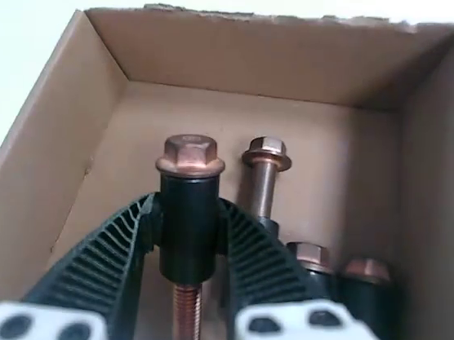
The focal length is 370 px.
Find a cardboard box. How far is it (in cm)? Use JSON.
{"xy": [354, 92], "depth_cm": 16.4}
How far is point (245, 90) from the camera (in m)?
0.187
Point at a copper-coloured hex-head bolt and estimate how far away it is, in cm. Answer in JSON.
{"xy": [189, 156], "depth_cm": 12.0}
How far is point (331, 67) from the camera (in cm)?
15.6
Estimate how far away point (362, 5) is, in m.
0.202
